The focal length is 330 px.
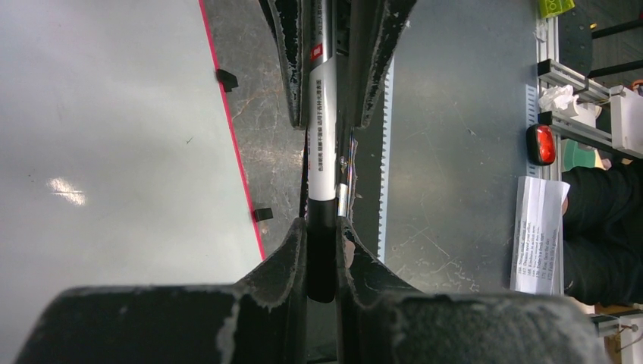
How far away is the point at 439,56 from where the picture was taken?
55.4 cm

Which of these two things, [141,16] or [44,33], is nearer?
[44,33]

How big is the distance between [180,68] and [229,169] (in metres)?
0.101

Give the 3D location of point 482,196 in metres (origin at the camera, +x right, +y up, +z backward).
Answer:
(0.274, -0.023, -0.574)

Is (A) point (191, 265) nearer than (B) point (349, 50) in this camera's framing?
No

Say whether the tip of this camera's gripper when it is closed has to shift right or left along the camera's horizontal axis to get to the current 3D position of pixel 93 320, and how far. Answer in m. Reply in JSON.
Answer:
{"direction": "left", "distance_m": 0.022}

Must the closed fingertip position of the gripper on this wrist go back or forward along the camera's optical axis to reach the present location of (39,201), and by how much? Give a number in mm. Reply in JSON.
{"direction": "forward", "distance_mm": 23}

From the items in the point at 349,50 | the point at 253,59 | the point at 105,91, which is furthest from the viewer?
the point at 253,59

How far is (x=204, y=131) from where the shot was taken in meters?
0.302

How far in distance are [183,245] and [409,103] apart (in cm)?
39.6

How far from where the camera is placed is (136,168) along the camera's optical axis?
0.749 feet

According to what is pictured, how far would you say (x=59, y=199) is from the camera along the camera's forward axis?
0.593ft

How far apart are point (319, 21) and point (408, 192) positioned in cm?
41.9

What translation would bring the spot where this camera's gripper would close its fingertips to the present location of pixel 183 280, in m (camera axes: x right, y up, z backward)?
(-0.102, -0.052, -0.088)

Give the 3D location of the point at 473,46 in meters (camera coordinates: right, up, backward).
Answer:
(0.270, 0.251, -0.598)

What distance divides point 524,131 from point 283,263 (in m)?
0.702

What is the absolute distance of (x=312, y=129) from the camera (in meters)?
0.110

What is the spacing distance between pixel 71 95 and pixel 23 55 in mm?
28

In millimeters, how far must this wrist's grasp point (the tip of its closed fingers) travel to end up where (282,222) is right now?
259

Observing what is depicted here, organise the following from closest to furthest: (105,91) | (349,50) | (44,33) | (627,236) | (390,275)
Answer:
(390,275) < (349,50) < (44,33) < (105,91) < (627,236)

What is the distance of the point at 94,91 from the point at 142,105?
0.113ft

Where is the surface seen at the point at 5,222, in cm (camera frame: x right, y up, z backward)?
(-15.7, -1.9, -15.9)

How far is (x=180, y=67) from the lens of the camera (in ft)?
0.962

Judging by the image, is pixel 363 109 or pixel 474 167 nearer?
pixel 363 109

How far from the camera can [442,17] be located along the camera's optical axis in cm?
56.7

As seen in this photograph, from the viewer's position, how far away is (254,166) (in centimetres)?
39.2

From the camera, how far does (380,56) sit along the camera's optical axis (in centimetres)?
9.3
